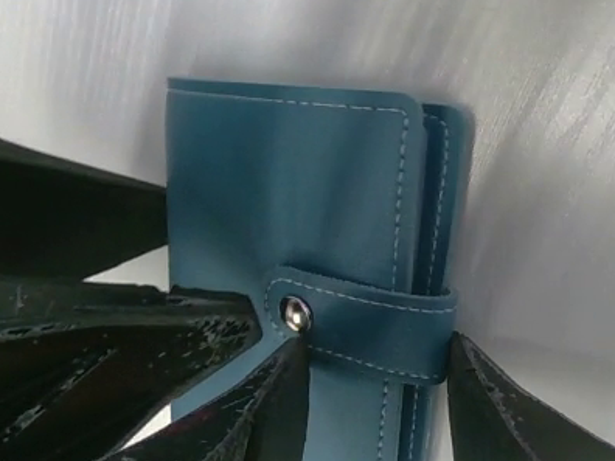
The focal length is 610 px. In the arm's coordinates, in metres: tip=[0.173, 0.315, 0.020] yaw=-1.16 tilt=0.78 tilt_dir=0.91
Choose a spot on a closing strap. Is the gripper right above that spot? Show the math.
Closing strap: at (365, 317)
Going straight down, the gripper lands at: (379, 349)
Offset right in the image ≈ 0.000 m
Offset up in the image ≈ 0.010 m
Image right, in the arm's axes = (cos(yaw), sin(yaw)) = (cos(-1.16), sin(-1.16)) = (0.399, -0.917)
Image up, in the arm's axes = (-sin(yaw), cos(yaw)) = (0.917, 0.399)
Move = offset right × image right + offset up × image up = 0.000 × (0.399, -0.917) + 0.010 × (0.917, 0.399) = (0.009, 0.004) m
Goal = tip + move = (0.173, 0.315) + (0.009, 0.004) = (0.182, 0.319) m
Length of the move = √(0.009² + 0.004²) = 0.010 m
Lined up (within 0.02 m)? 0.010 < 0.02, so yes
